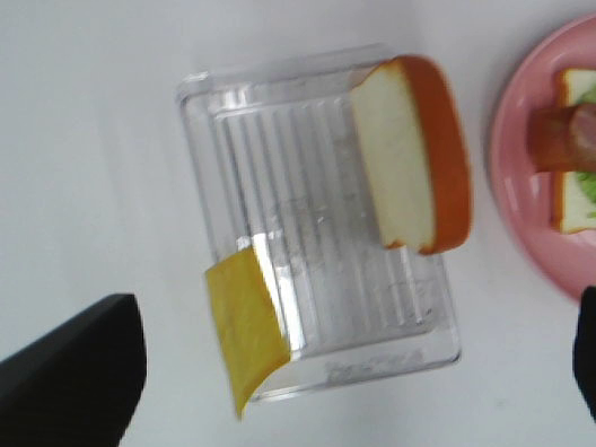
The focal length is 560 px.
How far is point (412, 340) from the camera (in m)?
0.37
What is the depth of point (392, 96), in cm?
26.4
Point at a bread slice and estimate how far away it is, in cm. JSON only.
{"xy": [404, 112], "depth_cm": 25.1}
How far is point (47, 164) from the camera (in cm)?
36.2
